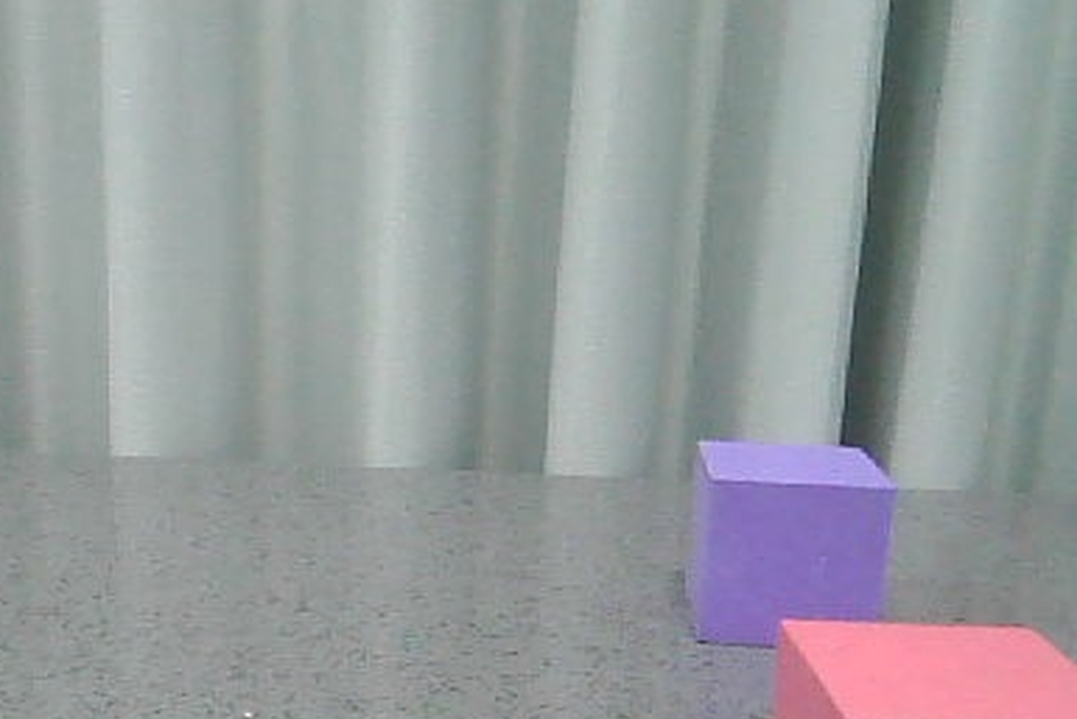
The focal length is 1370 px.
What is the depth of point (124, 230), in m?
0.695
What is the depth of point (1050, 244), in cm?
70.0
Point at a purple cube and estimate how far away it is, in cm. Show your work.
Location: (787, 516)
Edges: (692, 541), (888, 548)
Apparent size = √((888 − 692)² + (548 − 541)²) = 196 px
Physical size ≈ 6.5 cm
Distance = focal length × physical size ÷ apparent size = 1370 × 6.5 ÷ 196 = 45.4 cm
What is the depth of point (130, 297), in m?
0.705
